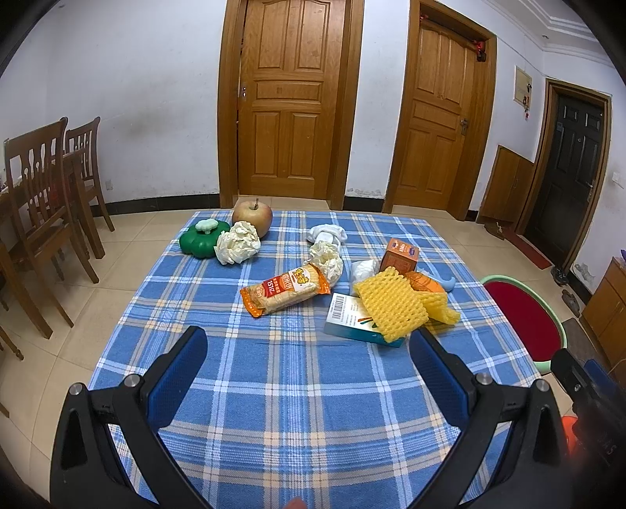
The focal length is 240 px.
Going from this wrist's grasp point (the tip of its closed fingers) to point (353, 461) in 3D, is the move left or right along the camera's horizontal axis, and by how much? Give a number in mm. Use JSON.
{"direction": "right", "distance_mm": 34}

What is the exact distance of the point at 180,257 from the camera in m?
0.35

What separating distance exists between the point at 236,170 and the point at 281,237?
1.69 meters

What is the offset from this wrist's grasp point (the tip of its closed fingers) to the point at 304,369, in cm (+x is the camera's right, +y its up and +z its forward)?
(-0.6, -7.2, 8.6)

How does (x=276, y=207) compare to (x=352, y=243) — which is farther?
(x=276, y=207)

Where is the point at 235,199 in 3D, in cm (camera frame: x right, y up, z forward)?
(-63.9, 50.8, 195.0)

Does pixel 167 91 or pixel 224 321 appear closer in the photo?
pixel 224 321

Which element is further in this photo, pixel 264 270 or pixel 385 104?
pixel 385 104

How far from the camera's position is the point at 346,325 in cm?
24.2

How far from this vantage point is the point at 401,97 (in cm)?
141.8

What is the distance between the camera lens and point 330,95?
5.145 ft

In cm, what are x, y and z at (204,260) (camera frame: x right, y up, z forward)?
(-16.4, -0.3, 34.6)

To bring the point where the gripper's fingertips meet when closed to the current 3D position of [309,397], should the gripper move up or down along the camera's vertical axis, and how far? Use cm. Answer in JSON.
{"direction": "down", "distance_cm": 9.0}

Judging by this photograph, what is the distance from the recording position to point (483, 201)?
1987 millimetres

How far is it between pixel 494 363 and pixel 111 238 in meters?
2.13

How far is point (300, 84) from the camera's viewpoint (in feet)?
5.01

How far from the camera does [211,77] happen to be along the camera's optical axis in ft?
3.98

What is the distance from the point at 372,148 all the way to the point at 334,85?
1.952ft

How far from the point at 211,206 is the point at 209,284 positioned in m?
1.70

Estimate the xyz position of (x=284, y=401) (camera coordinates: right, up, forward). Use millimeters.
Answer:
(-23, -125, 185)

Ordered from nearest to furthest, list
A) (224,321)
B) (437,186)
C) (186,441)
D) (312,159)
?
(186,441), (224,321), (312,159), (437,186)

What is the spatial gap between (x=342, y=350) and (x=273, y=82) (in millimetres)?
1989

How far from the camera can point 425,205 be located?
2213mm

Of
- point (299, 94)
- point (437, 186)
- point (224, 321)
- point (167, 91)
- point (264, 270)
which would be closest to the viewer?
point (224, 321)

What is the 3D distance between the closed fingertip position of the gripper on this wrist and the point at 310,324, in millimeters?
141

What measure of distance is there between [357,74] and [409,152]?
2.844ft

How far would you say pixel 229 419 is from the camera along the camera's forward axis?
6.43 inches
